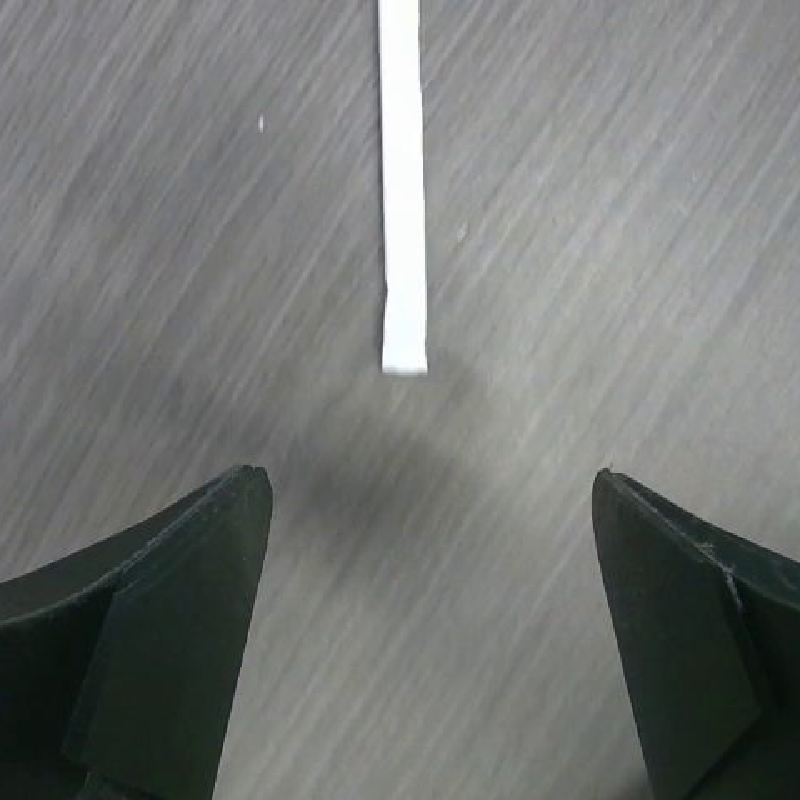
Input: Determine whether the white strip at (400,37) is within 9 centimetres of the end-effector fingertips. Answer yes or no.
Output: No
